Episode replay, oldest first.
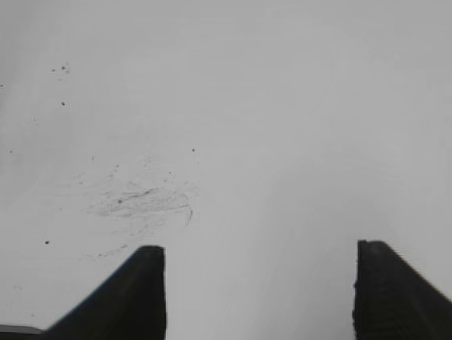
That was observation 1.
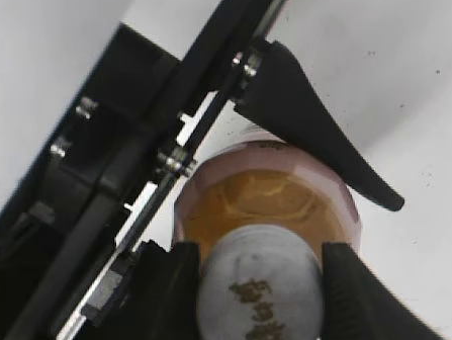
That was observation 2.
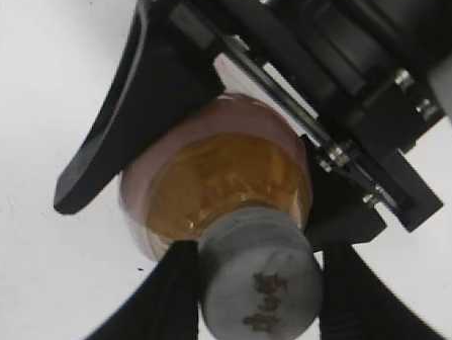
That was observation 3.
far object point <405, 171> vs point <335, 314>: point <405, 171>
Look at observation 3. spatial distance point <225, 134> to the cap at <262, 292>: 4.9 cm
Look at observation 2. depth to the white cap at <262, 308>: 10.2 cm
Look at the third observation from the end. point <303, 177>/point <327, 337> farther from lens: point <303, 177>
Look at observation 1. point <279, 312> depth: 35.6 cm
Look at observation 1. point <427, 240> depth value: 38.1 cm
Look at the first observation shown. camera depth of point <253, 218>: 40.4 cm
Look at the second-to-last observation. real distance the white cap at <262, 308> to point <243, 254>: 1.2 cm
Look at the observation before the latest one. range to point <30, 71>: 8.0 cm
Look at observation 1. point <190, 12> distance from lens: 56.6 cm
